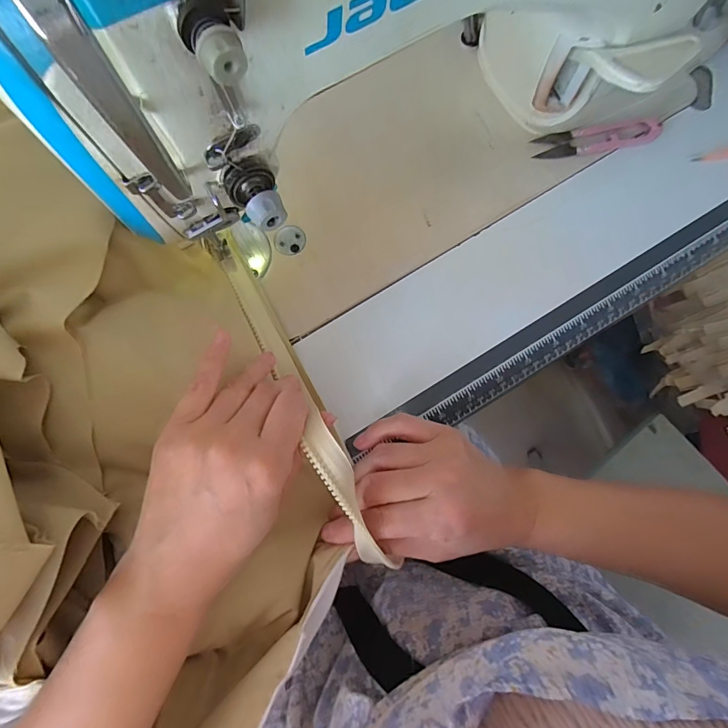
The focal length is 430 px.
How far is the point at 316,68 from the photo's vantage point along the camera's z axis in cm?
18.2

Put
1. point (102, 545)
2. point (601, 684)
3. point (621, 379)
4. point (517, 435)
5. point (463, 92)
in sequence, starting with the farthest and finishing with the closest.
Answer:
1. point (517, 435)
2. point (621, 379)
3. point (463, 92)
4. point (102, 545)
5. point (601, 684)

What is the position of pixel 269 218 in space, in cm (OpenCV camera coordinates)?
(-4.6, -7.0, 20.6)

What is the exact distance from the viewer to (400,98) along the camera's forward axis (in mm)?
358

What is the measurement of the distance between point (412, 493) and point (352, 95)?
322mm

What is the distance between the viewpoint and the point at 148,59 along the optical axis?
0.15 metres

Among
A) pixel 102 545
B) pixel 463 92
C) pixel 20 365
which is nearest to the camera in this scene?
pixel 20 365

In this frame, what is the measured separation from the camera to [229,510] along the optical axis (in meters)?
0.21

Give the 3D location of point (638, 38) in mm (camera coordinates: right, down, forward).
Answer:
(164, -194, 256)

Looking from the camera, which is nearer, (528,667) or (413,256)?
(528,667)

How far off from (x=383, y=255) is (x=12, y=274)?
238 millimetres

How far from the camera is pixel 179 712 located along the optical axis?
0.25 m

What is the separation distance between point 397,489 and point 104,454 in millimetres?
172

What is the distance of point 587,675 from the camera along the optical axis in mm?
199

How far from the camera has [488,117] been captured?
361mm

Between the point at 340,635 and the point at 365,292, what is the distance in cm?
33.6

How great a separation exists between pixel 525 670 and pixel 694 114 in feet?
1.39

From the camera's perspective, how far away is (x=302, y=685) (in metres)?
0.39

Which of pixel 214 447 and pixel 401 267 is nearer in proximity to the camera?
pixel 214 447

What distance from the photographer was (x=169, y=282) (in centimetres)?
31.0

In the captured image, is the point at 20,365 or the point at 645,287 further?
the point at 645,287

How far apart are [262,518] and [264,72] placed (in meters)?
0.20

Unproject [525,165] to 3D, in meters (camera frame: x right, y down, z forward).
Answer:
(0.131, -0.161, 0.349)
